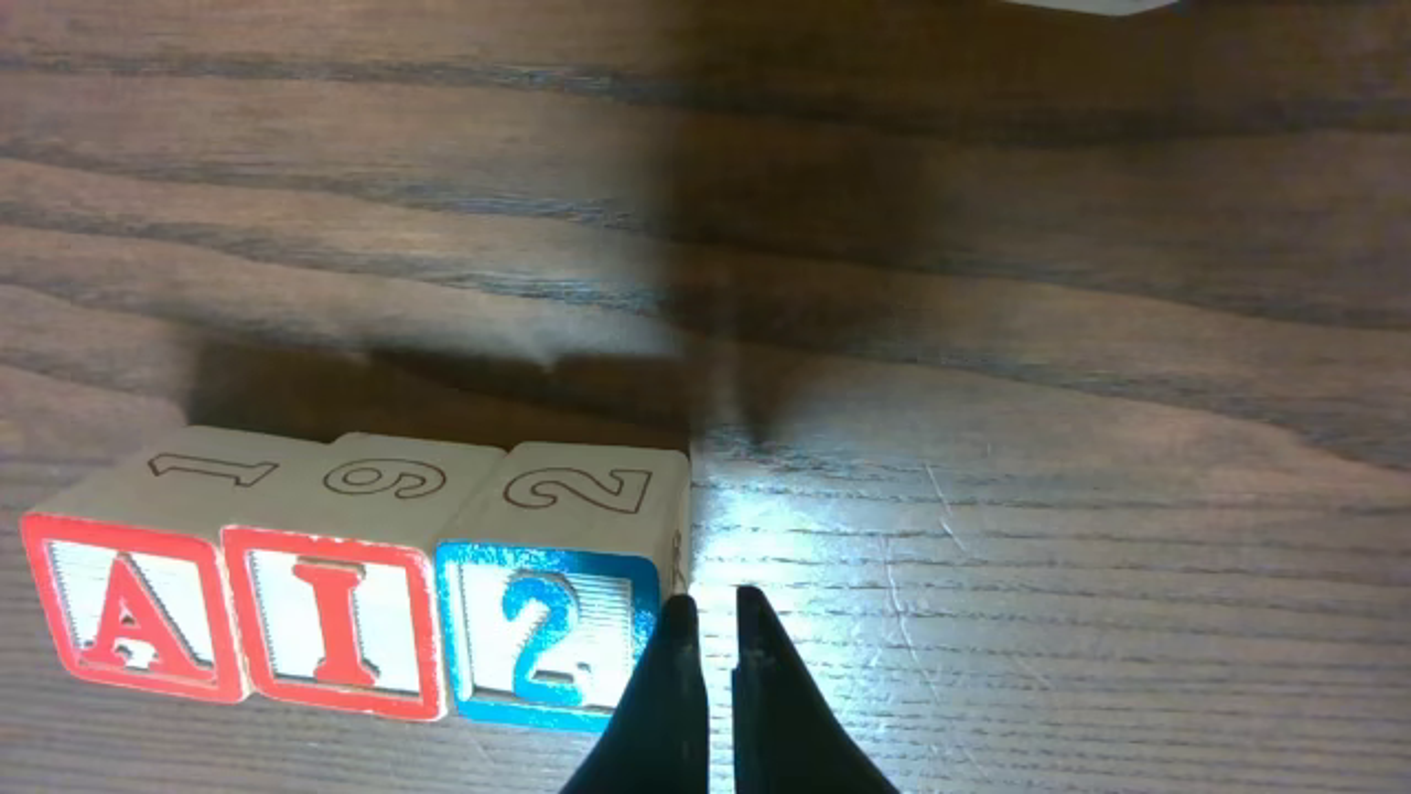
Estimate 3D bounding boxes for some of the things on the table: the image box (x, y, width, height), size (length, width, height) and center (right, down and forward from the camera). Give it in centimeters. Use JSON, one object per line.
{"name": "wooden alphabet block", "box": [223, 434, 282, 285], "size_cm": [3.0, 2.9, 3.0], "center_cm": [-4.9, 2.5, 11.0]}

